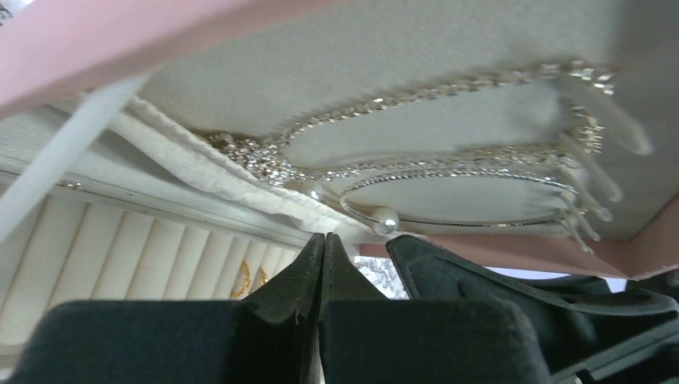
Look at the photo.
### I want to know how far the surface at (306, 266) is from the camera.
(1) 1in
(2) 8in
(3) 2in
(4) 4in
(4)

### Depth ordering question: the surface at (359, 330) in front of the surface at (329, 263) relative to the camera?
(1) Yes
(2) No
(1)

### Using depth, how far is the surface at (516, 349) from the surface at (19, 303)?
(1) 9in
(2) 4in
(3) 19in
(1)

### how far the surface at (90, 303) from the surface at (329, 263)
No need to be exact.
3in.

### Now determine: the surface at (516, 349) or the surface at (641, 344), which is farther from the camera?
(1) the surface at (516, 349)
(2) the surface at (641, 344)
(2)

### How far from the surface at (306, 266) is the surface at (641, 344)?
(1) 11in
(2) 3in
(3) 6in
(3)

### 0.72in — is the surface at (90, 303) closer than that to the camera?
(1) No
(2) Yes
(1)

